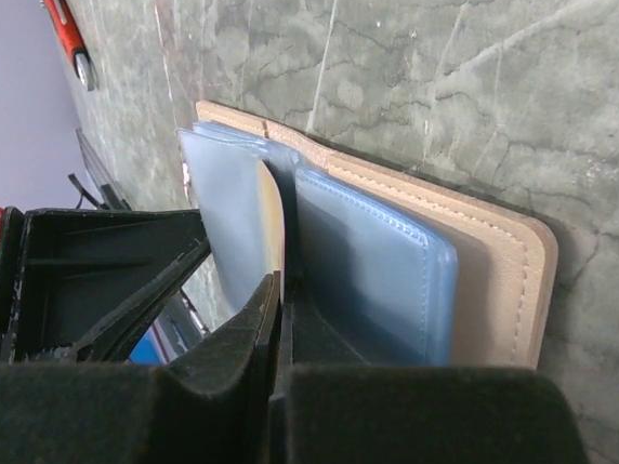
Question: What distance separates the spot at (397, 272) from the camera? In m, please. Roughly is fine. Number only.
Answer: 0.10

Question: What is the distance between the camera and the spot at (228, 123)? In m, please. Roughly is fine. Number only.
Answer: 0.18

Question: Where along the depth axis is the spot at (469, 169), counting from the camera? In m, please. Roughly is fine. Number only.
Answer: 0.09

Question: Which is at a greater distance from the camera, the spot at (87, 101) or the spot at (248, 21)?
Answer: spot at (87, 101)

Question: How far from the camera would you say the spot at (79, 227) is? In m, please. Roughly is fine. Number only.
Answer: 0.20

Question: Can you tell how far the spot at (395, 144) is from the camera? In m, please. Roughly is fine. Number only.
Answer: 0.10

Question: How far apart, point to point, are the spot at (395, 144) and the spot at (248, 21)? In m, please. Roughly is fine. Number only.
Answer: 0.07

